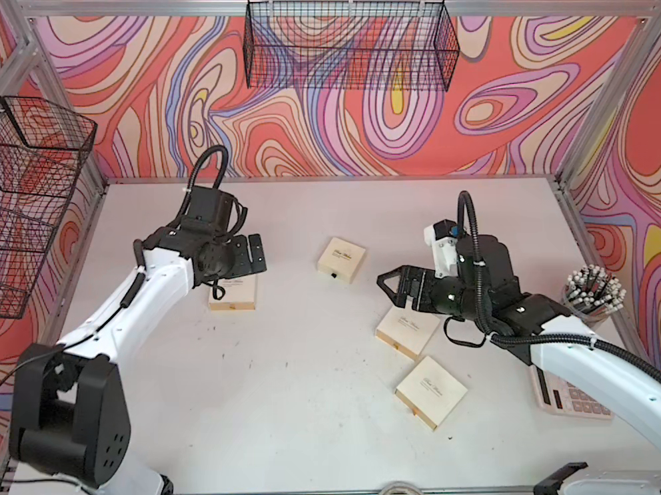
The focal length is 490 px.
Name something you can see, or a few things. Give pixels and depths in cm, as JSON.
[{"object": "cream jewelry box front", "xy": [430, 390], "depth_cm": 85.3}, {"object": "small cream jewelry box", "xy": [340, 259], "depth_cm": 102.8}, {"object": "coiled clear cable", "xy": [400, 484], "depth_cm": 77.9}]
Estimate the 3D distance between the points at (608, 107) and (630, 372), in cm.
78.6
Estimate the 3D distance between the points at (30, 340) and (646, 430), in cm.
102.0
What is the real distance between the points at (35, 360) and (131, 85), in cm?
75.7
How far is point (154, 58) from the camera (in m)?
1.01
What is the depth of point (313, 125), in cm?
115.3
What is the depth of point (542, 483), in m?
0.69
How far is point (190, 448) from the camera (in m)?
0.83
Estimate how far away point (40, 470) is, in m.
0.46
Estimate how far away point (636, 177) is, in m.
1.00
